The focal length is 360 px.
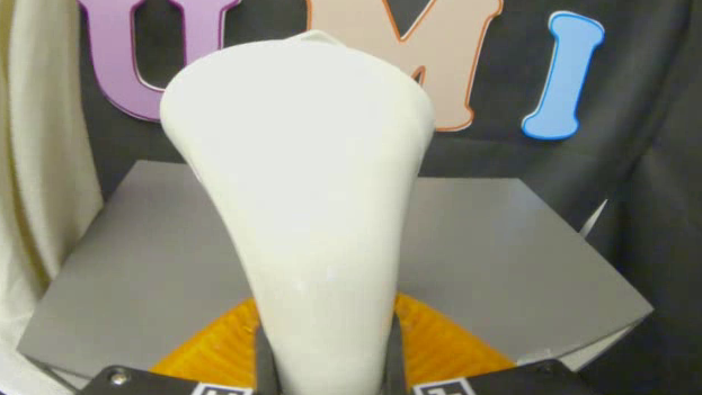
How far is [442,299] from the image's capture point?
316 millimetres

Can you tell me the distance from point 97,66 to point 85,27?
81 mm

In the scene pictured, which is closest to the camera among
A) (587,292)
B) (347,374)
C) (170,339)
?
(347,374)

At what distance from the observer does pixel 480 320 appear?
0.957ft

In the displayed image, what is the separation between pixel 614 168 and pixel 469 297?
72.6 centimetres

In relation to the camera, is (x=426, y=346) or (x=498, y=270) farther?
(x=498, y=270)

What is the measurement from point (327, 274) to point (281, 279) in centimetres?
1.4

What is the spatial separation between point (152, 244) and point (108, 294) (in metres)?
0.087

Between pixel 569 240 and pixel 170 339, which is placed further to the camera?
pixel 569 240

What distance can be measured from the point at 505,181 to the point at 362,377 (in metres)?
0.529

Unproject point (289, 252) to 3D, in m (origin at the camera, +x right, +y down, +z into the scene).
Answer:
(-0.018, 0.019, 0.107)

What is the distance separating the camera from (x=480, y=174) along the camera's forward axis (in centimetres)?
69.6

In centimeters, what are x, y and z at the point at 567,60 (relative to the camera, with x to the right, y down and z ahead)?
(42.0, -27.8, 55.4)

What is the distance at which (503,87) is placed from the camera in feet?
1.892

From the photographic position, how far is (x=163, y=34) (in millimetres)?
438

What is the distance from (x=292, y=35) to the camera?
0.475 metres

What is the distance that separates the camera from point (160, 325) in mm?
242

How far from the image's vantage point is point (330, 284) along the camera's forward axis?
0.107 meters

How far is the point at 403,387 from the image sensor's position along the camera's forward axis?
8.7 centimetres

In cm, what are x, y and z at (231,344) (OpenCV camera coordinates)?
(-3.9, 5.9, 10.9)

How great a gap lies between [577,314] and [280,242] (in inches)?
13.00

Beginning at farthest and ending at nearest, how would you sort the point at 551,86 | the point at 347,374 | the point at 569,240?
the point at 551,86
the point at 569,240
the point at 347,374

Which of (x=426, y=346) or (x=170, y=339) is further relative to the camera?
(x=170, y=339)
